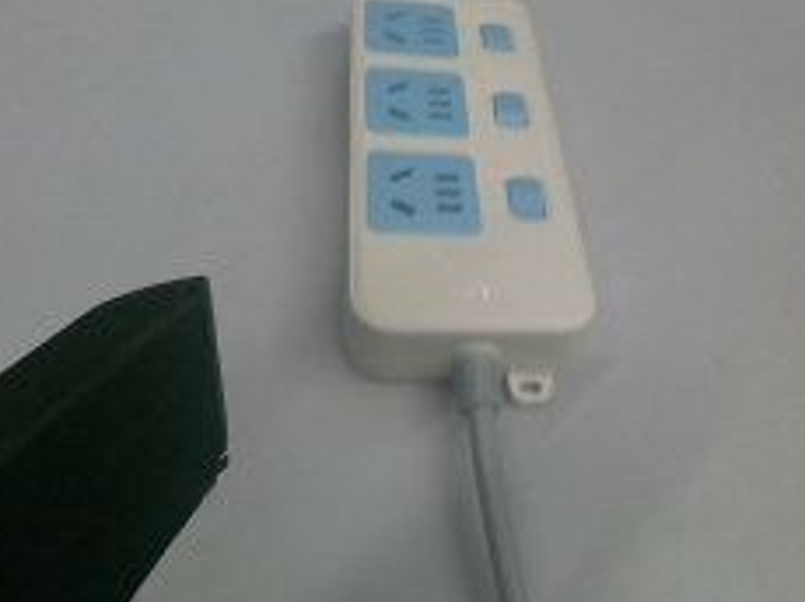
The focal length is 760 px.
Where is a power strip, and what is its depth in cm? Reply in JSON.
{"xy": [467, 278], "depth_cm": 22.1}
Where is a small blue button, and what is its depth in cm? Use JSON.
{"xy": [523, 187], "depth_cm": 24.8}
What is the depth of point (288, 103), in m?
0.290
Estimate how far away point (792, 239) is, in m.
0.300
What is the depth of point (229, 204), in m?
0.255
